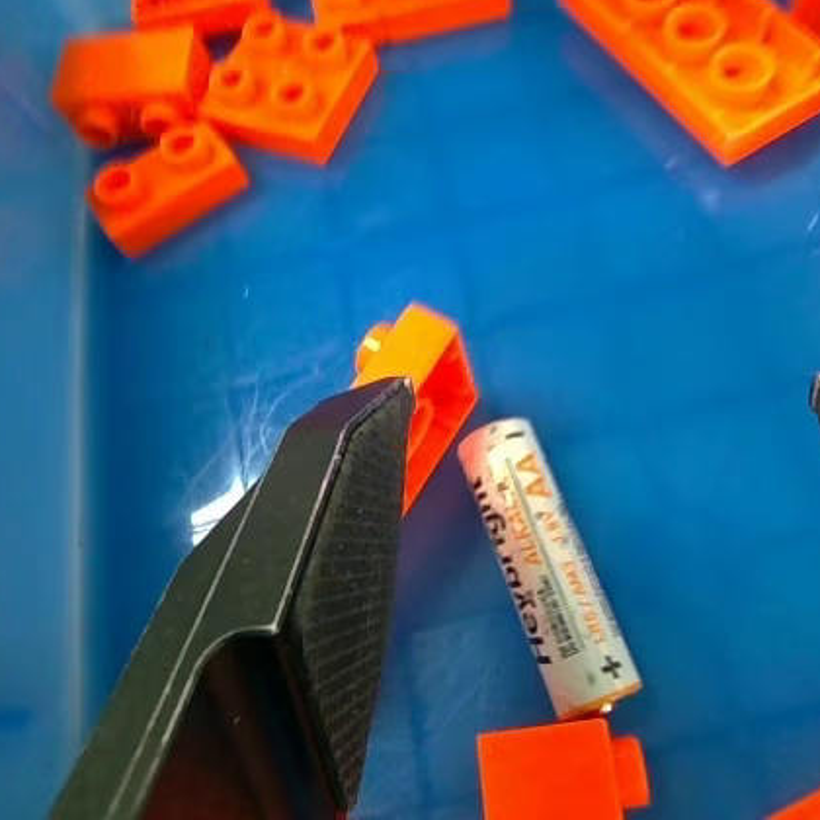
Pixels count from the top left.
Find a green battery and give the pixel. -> no green battery in view
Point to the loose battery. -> (547,569)
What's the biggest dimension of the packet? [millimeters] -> not in frame
